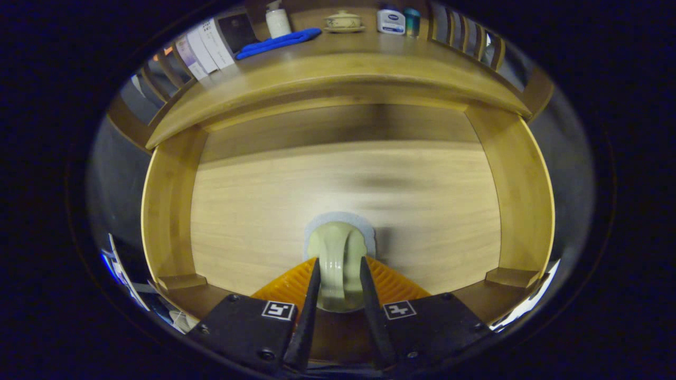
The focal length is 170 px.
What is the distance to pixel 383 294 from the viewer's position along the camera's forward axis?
0.08 m

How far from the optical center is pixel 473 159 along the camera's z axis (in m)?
0.18

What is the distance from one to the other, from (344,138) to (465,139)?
7.20 inches

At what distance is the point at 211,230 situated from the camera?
0.19m

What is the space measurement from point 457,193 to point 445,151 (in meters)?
0.07

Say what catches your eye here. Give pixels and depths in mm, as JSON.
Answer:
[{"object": "open drawer", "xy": [343, 190], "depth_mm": 194}]

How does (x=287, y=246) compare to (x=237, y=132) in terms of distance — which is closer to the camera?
(x=287, y=246)

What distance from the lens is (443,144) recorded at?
0.644 ft

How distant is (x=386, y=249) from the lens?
0.17 metres

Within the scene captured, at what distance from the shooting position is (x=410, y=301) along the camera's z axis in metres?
0.07

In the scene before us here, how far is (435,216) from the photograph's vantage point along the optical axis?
17.4cm

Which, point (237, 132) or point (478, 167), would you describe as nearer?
point (478, 167)

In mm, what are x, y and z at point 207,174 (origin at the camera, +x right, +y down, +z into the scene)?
(-233, -35, 222)

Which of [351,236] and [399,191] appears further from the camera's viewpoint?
[399,191]

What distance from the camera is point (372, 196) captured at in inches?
7.44

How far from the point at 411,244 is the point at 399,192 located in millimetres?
68

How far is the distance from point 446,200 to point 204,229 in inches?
13.66

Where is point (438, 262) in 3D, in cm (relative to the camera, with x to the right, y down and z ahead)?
(11.1, 9.5, 15.9)
